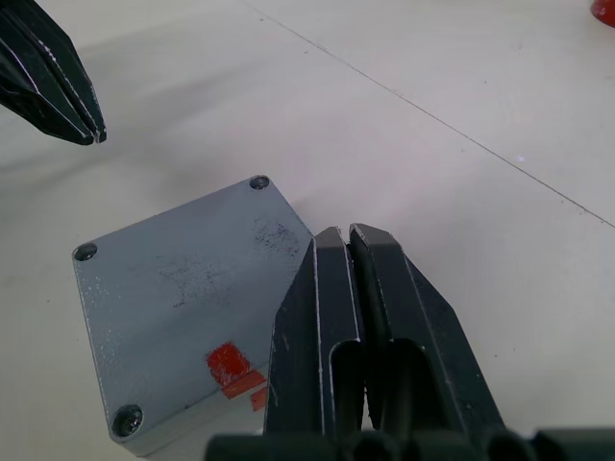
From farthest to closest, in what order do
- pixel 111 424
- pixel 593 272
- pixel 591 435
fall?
pixel 593 272
pixel 111 424
pixel 591 435

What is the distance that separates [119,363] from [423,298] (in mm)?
78

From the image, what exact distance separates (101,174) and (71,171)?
2.1 centimetres

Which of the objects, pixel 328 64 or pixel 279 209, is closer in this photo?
pixel 279 209

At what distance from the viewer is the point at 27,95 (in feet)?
0.387

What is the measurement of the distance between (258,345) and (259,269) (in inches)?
0.95

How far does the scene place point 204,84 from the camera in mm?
306

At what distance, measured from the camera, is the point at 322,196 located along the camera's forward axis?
0.710ft

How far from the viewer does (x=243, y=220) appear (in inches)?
5.04

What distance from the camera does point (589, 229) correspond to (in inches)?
7.71

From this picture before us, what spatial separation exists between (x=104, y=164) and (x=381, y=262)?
22.5cm

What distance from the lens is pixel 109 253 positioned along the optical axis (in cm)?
12.1

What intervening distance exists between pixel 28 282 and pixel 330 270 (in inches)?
7.02

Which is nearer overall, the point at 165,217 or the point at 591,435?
the point at 591,435

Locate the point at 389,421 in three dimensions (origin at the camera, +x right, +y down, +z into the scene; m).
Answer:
(0.013, 0.033, 0.063)

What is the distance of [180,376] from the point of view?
94mm

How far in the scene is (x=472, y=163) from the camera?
9.22 inches

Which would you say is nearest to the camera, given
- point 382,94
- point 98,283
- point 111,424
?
point 111,424

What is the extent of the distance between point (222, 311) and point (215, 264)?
1.7cm

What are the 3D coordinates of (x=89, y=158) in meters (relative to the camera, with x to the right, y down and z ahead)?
(-0.142, -0.043, 0.244)

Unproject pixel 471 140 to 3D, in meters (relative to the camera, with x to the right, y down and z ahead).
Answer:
(0.107, -0.056, 0.250)

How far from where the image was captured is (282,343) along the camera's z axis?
0.203 ft
